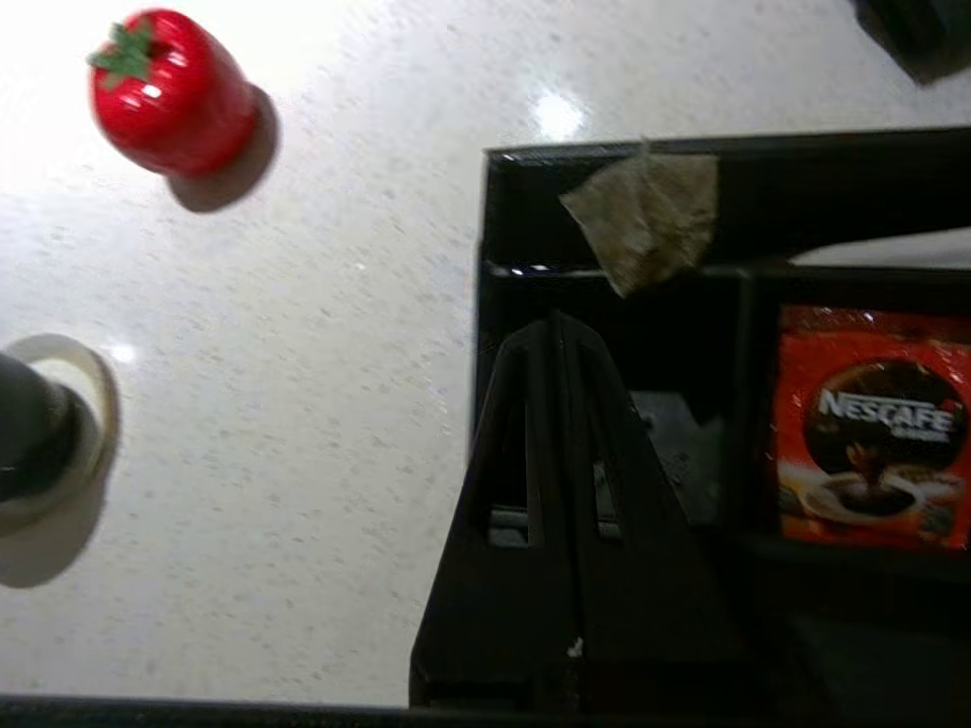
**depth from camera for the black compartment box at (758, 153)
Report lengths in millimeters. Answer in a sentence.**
The camera depth at the black compartment box at (758, 153) is 183 mm.

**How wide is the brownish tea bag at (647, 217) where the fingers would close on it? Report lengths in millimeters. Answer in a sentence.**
The real width of the brownish tea bag at (647, 217) is roughly 40 mm.

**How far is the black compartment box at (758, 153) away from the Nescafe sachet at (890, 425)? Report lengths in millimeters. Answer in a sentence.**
As the crow flies, the black compartment box at (758, 153) to the Nescafe sachet at (890, 425) is 93 mm.

